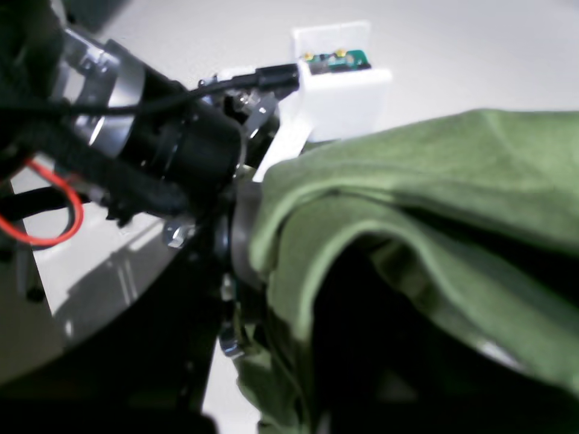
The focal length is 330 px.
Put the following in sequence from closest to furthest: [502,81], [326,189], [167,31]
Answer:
1. [326,189]
2. [502,81]
3. [167,31]

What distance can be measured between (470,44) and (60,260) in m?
0.456

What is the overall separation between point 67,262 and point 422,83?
0.398m

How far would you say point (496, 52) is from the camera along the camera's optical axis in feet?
0.878

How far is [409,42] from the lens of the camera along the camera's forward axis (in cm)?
29.5

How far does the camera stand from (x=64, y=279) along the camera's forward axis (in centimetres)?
34.6

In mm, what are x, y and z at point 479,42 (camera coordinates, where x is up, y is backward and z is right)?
(140, -275, 151)

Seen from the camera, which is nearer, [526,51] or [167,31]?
[526,51]

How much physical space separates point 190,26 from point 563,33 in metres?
0.363

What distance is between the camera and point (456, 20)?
28.6 centimetres

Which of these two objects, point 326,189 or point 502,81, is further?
point 502,81

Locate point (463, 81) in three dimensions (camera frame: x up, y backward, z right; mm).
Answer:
(107, -270, 136)

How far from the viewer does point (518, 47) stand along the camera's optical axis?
26.3 centimetres

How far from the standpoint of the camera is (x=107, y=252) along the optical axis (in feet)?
1.109

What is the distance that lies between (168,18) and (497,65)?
37.3cm

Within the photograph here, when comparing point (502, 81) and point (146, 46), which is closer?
point (502, 81)

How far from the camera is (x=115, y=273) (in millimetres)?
327

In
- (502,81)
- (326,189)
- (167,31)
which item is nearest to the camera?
(326,189)

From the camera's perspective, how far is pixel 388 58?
29.8 centimetres

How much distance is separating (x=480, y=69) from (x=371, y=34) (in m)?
0.100

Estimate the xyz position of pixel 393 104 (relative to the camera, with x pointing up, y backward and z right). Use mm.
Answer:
(94, -283, 86)

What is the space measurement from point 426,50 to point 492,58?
50 mm

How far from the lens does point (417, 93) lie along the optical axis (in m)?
0.279
